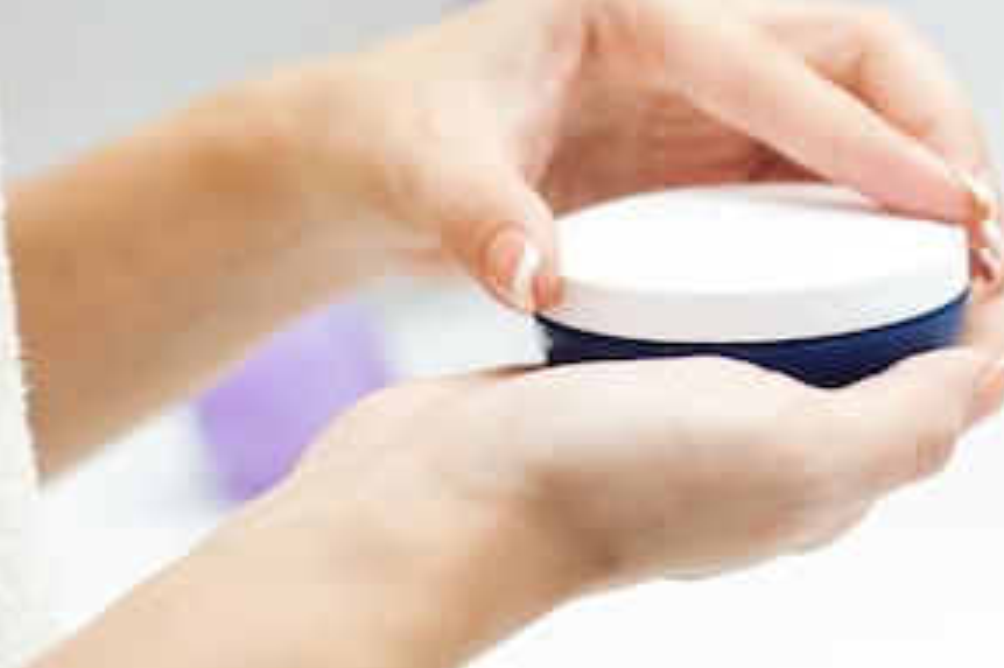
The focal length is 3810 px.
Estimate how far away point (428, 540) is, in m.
0.803
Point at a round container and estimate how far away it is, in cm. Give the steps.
Position in the image: (757, 281)
Edges: (561, 278), (967, 285)
Span in pixels = √((967 - 561)² + (285 - 278)²) = 406 px
Real span ≈ 9.4 cm
Depth = focal length · real span / span in pixels = 3810 · 9.4 / 406 = 88.2 cm
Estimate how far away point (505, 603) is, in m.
0.811
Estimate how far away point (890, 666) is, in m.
1.108
